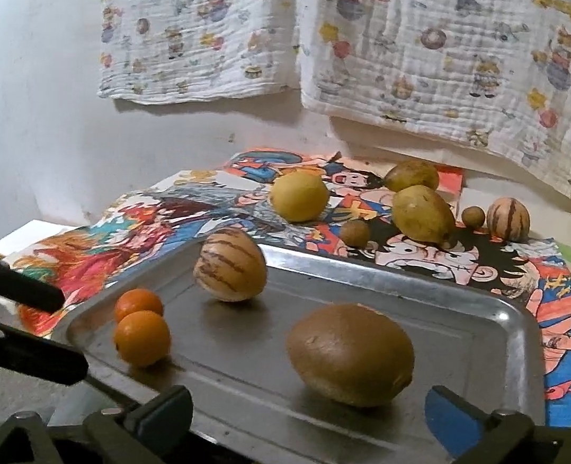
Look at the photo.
(1) Give the pixel coordinates of the big brown fruit. (Use "missing" if it's out of view.)
Solution: (351,353)
(2) How much distance separates the camera from the striped melon-like fruit at (229,265), in inches? Digits only. (Use "missing" if it's out of view.)
Solution: 10.6
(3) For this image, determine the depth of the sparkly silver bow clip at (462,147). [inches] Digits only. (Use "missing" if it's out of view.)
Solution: missing
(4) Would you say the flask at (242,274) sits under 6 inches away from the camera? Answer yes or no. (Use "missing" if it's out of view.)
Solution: missing
(5) Where in the image can you see the metal tray? (Use "missing" if it's out of view.)
Solution: (463,342)
